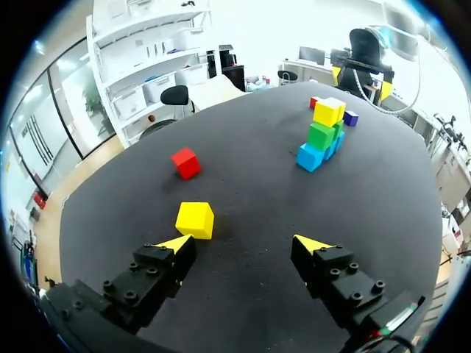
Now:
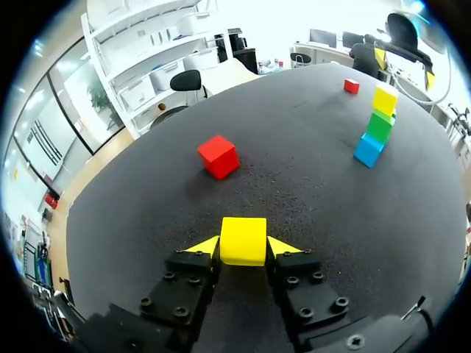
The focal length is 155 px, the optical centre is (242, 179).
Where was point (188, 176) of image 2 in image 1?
[164, 177]
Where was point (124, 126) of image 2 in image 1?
[114, 134]
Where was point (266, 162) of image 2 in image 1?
[220, 168]
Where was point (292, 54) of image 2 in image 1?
[279, 72]
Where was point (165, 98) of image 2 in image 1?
[155, 111]
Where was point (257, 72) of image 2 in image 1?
[245, 89]
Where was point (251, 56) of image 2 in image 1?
[239, 73]
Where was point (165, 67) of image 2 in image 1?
[157, 80]
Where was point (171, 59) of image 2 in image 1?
[164, 72]
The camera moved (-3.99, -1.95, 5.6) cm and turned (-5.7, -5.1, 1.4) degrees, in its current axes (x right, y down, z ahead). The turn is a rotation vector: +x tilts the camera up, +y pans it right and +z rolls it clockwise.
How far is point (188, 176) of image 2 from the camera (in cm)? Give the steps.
Match in image 1: (164, 177)
Lens distortion: too large to triangulate
Depth by eye ≈ 17.8 cm
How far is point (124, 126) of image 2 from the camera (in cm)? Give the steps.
Match in image 1: (114, 134)
Lens distortion: too large to triangulate
Depth by eye ≈ 224.2 cm
